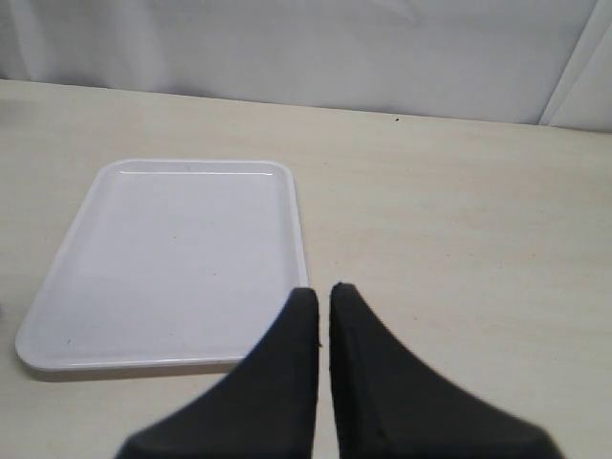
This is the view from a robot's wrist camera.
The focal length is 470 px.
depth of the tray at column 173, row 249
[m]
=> 0.416 m.
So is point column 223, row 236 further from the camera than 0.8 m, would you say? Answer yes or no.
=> No.
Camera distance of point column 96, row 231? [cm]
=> 42.7 cm.
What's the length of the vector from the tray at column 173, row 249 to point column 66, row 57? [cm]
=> 42.7 cm.
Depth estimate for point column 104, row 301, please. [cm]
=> 36.1 cm.
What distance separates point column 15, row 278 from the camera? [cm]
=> 37.6 cm.
